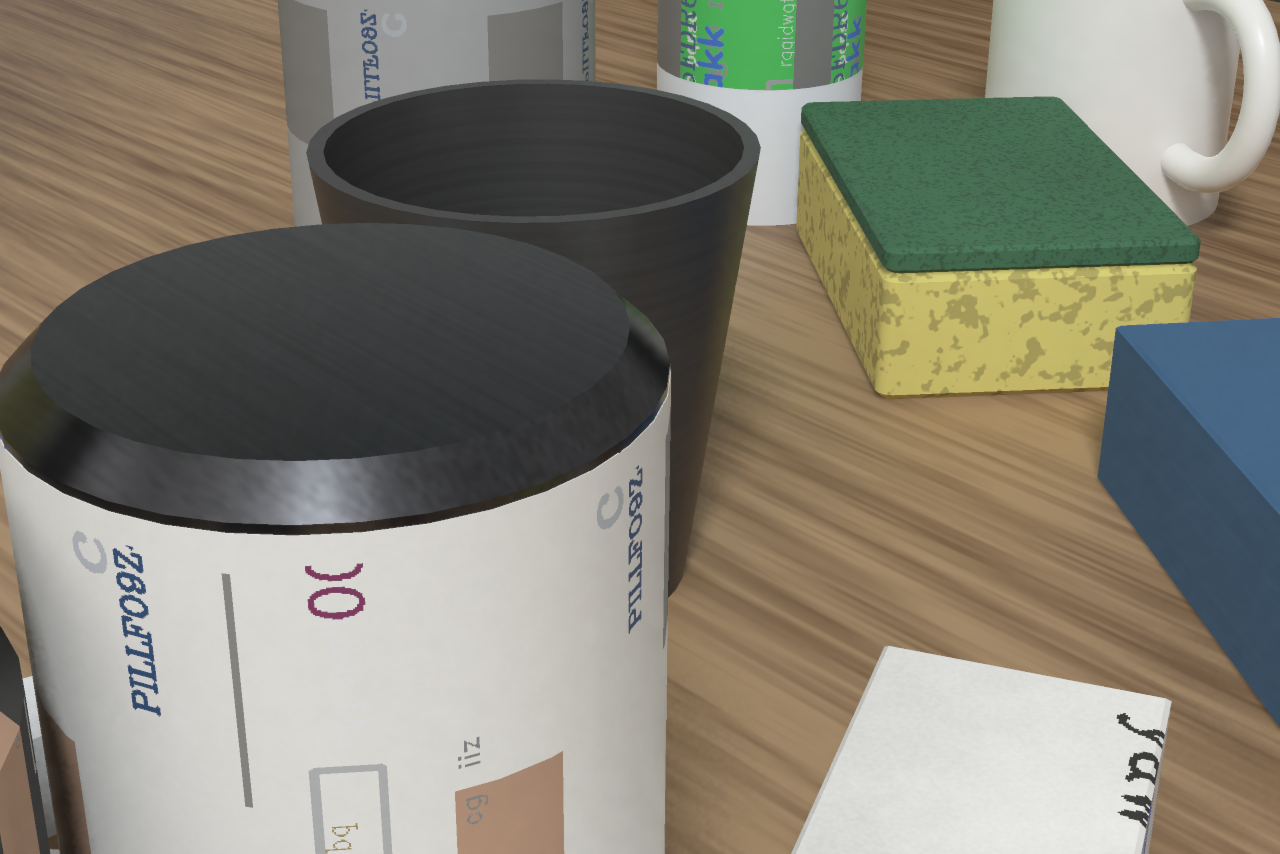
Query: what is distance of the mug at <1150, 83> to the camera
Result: 54.5 centimetres
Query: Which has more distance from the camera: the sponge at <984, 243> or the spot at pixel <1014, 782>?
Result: The sponge at <984, 243>
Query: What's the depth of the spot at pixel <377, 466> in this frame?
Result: 16.9 centimetres
